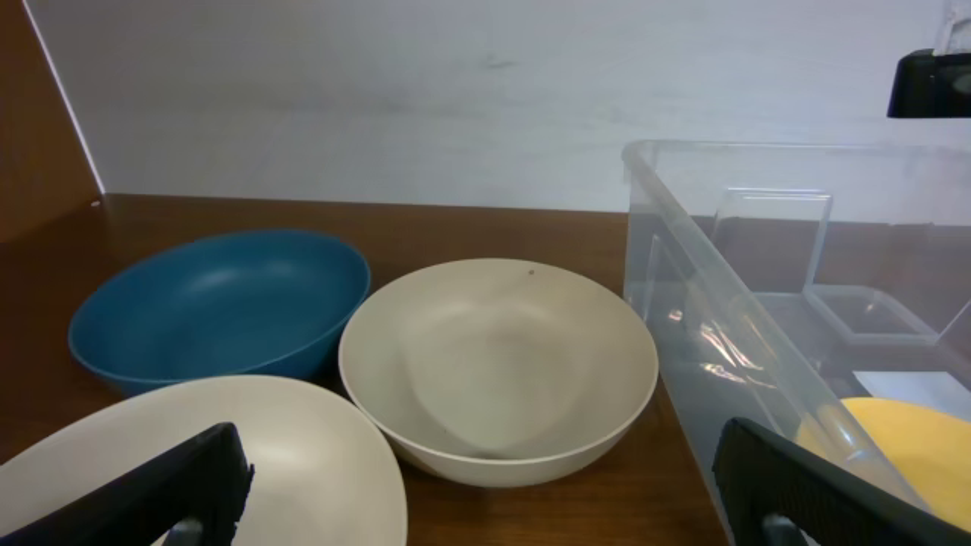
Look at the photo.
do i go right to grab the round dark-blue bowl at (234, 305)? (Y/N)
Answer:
N
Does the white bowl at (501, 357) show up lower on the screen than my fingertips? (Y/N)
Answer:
N
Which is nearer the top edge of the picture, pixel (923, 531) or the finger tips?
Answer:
the finger tips
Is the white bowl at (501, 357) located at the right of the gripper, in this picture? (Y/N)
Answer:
Y
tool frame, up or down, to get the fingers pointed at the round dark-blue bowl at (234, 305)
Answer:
down
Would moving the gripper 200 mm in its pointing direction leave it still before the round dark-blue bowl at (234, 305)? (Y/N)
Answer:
Y
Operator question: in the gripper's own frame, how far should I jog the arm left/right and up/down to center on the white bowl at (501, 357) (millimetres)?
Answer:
right 11; down 150
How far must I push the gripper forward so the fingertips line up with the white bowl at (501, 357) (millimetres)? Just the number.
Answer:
240
